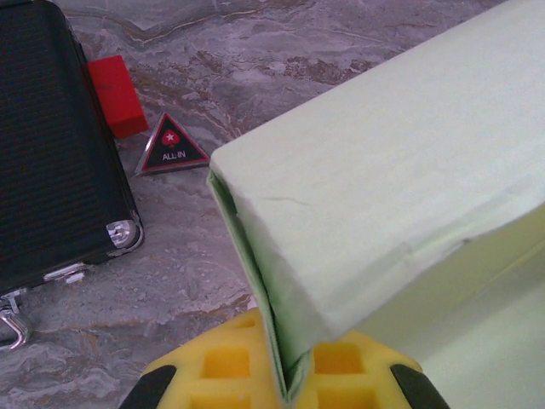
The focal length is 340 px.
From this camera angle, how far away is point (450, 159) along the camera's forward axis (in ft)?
0.24

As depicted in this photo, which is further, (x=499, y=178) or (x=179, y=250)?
(x=179, y=250)

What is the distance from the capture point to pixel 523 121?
0.252 ft

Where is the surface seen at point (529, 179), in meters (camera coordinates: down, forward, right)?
(-0.005, 0.069, 0.053)

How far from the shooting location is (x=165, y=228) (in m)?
0.29

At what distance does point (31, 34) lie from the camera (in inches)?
9.40

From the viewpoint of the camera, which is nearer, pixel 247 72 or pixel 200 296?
pixel 200 296

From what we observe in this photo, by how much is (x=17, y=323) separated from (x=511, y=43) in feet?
1.04

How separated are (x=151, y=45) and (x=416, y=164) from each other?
32.7 centimetres

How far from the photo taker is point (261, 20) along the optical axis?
351 mm

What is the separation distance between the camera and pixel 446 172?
7.3 cm

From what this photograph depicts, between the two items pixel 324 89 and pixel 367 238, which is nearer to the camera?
pixel 367 238

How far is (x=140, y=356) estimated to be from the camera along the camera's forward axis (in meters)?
0.27

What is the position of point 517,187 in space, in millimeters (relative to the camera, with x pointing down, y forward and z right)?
(-4, 68, 50)

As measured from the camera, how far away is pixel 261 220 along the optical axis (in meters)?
0.07

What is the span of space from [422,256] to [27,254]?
23.7 cm
